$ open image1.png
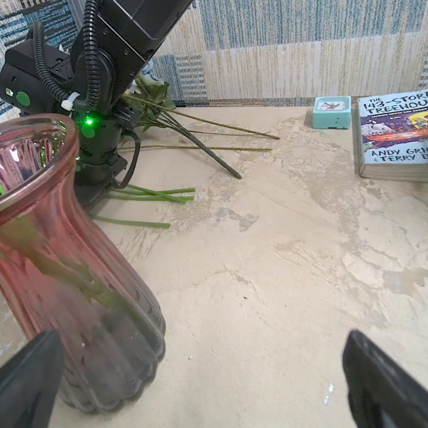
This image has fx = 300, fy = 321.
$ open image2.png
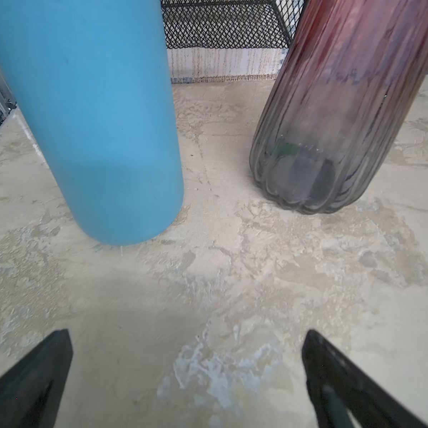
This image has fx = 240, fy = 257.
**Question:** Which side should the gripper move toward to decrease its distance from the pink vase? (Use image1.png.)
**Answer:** left

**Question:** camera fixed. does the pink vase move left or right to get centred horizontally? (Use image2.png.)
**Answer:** left

